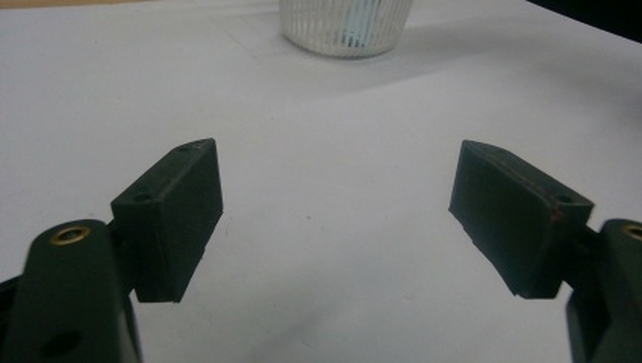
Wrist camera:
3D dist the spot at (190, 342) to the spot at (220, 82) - 191 mm
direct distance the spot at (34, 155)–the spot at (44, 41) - 144 mm
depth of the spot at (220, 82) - 252 mm
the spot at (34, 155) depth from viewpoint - 174 mm
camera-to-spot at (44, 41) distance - 259 mm
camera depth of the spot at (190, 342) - 122 mm
